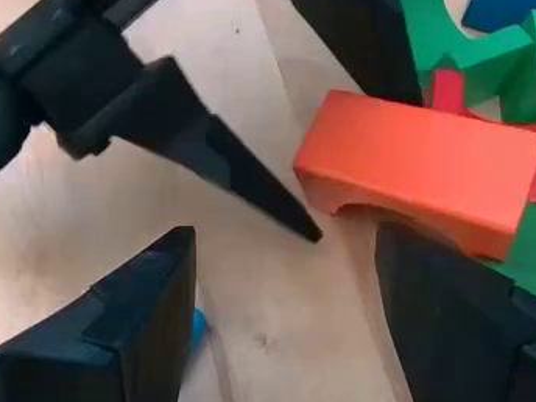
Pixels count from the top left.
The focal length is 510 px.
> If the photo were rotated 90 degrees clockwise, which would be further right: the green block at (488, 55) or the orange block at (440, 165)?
The green block.
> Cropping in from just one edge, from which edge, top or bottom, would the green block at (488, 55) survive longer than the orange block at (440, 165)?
Bottom.
